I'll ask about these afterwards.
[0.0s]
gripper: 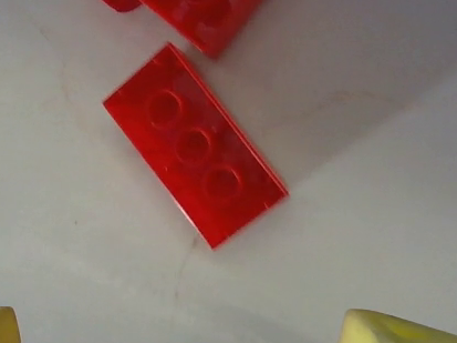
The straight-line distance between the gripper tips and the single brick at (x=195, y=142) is 6.8 centimeters.
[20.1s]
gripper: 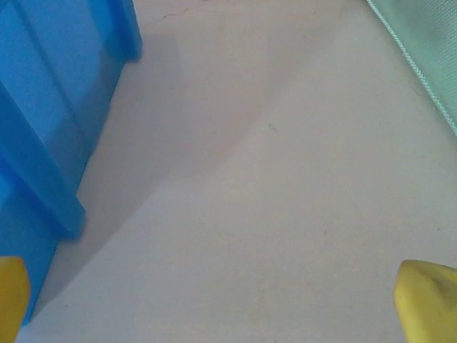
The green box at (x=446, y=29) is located 17.4 centimeters from the end effector's fingertips.
